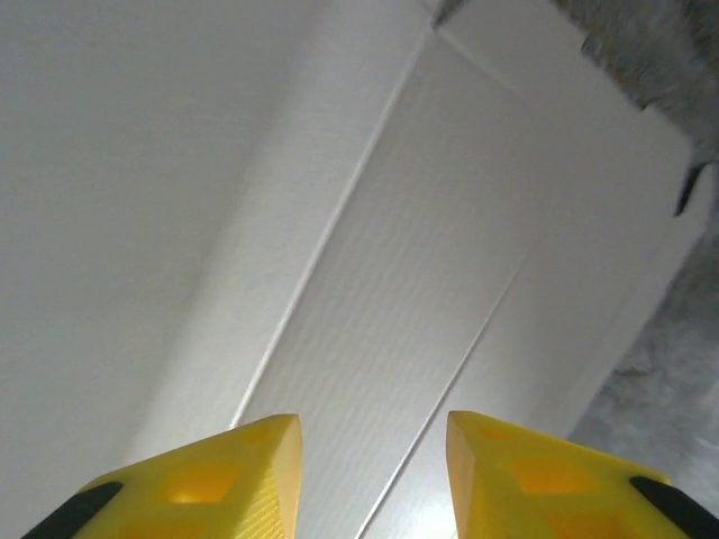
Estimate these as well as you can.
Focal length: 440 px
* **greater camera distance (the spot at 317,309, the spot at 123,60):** the spot at 317,309
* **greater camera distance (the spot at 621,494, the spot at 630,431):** the spot at 630,431
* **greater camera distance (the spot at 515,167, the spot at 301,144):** the spot at 515,167
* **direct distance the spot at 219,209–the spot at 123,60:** 3.7 centimetres
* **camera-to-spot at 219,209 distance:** 11.0 centimetres
